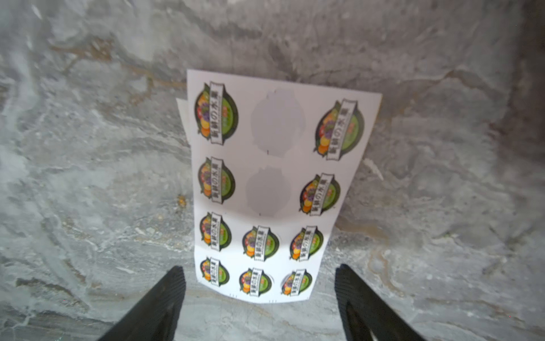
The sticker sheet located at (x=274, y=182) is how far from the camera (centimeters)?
9 centimeters

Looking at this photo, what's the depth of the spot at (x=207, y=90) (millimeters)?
78 millimeters

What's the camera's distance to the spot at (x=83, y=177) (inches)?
4 inches

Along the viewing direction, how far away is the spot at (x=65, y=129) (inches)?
4 inches

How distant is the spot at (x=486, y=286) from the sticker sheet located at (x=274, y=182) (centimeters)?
14 centimeters

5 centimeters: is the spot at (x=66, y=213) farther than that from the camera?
yep

